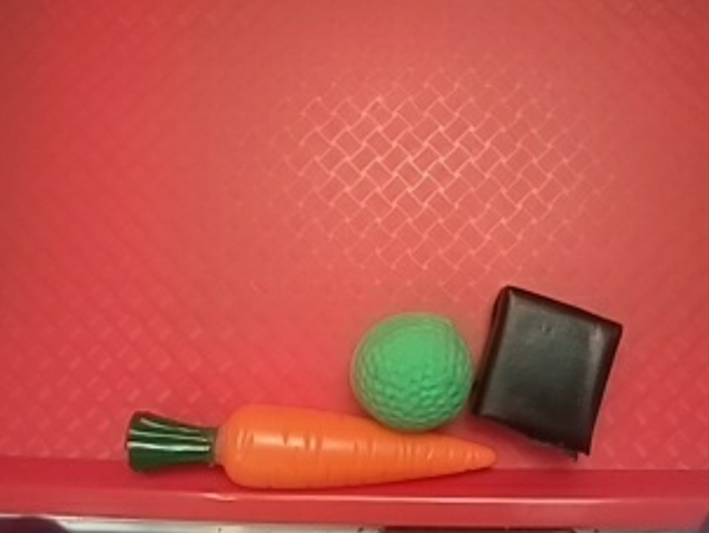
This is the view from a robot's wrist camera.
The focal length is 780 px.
(1) What's the depth to the ball at (x=416, y=372)?
Solution: about 26.4cm
(2) what depth is pixel (x=163, y=498) at
Solution: about 27.3cm
(3) Distance of the black block at (x=545, y=367) relative to the ball at (x=416, y=372)?
Solution: about 4.6cm
(4) depth from camera for the orange toy carrot at (x=336, y=447)
Solution: about 26.5cm
(5) How far away from the viewer does the black block at (x=545, y=367) sit?
Solution: about 26.9cm
(6) depth of pixel (x=34, y=252)
Solution: about 30.4cm
